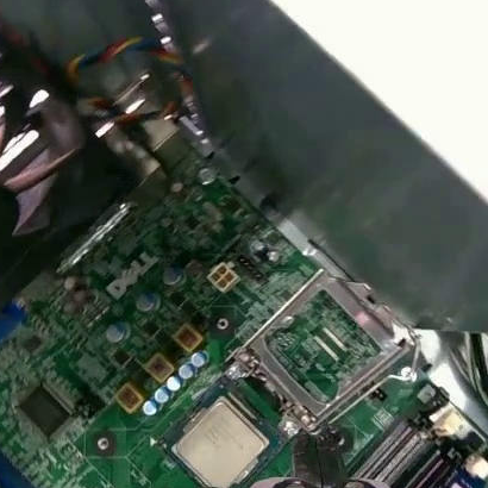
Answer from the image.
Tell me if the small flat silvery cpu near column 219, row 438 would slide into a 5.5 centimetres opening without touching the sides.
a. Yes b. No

a. Yes

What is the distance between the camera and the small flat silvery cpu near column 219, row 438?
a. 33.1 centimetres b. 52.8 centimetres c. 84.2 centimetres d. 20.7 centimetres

d. 20.7 centimetres

